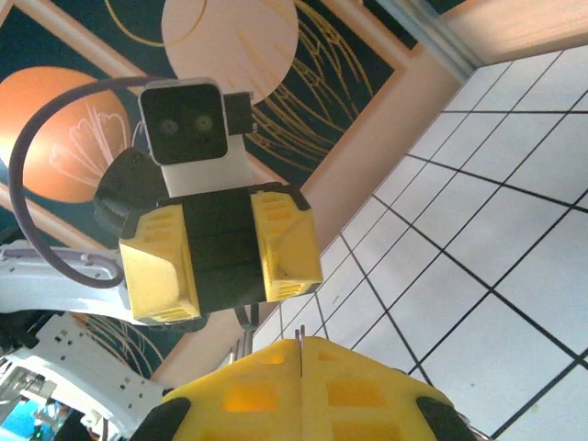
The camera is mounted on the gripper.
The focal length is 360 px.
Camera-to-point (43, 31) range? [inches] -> ~25.6 in
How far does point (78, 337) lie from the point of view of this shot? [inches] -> ~18.1 in
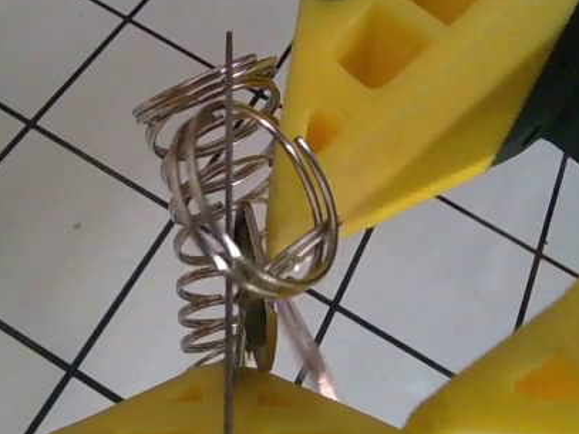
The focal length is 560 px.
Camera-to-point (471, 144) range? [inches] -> ~3.9 in
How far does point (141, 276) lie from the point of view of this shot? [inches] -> ~11.4 in
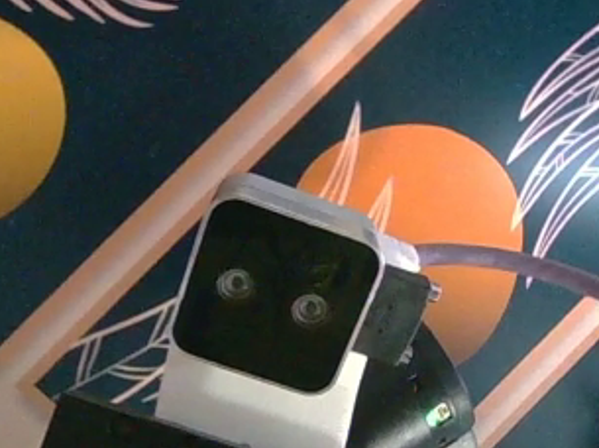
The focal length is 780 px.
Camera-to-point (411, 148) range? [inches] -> ~27.0 in
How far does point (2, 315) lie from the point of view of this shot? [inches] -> ~25.1 in
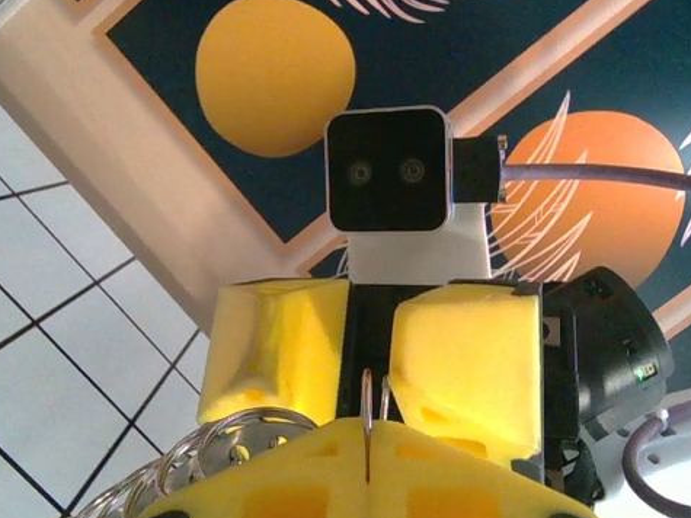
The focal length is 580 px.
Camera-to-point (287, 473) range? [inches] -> ~2.9 in
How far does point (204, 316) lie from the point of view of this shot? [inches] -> ~27.3 in
